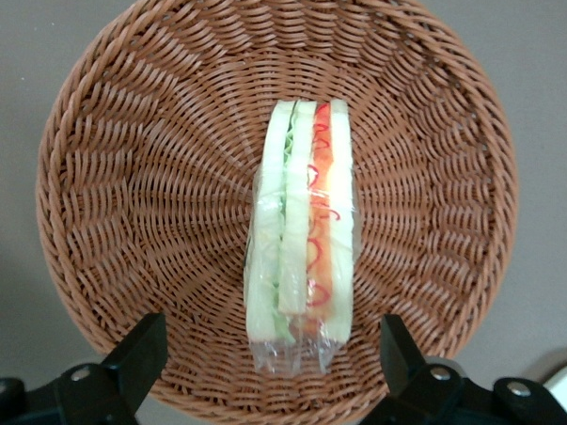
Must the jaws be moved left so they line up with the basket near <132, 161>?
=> yes
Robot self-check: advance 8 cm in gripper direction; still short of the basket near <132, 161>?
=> yes
